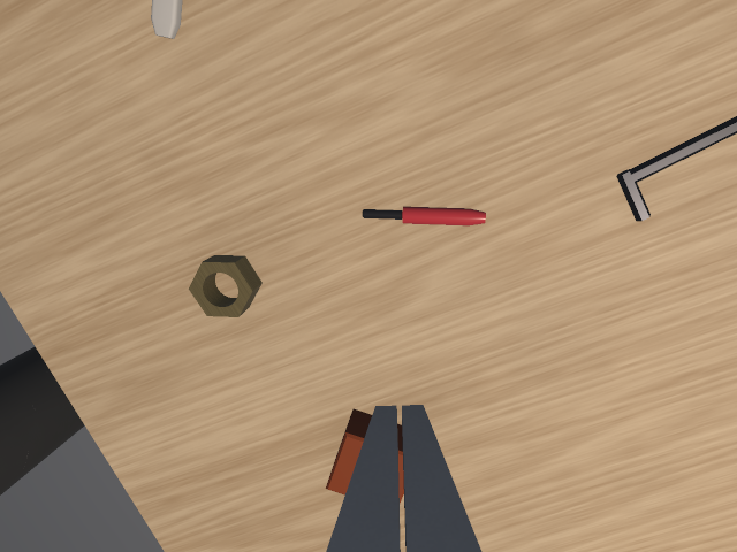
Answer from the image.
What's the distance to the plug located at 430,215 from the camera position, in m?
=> 0.227 metres
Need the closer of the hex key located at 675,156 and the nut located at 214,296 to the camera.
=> the hex key
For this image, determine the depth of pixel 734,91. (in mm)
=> 204 millimetres
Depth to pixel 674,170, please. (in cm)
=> 21.5 centimetres
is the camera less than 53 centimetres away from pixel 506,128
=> yes
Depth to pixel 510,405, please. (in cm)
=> 25.4 centimetres
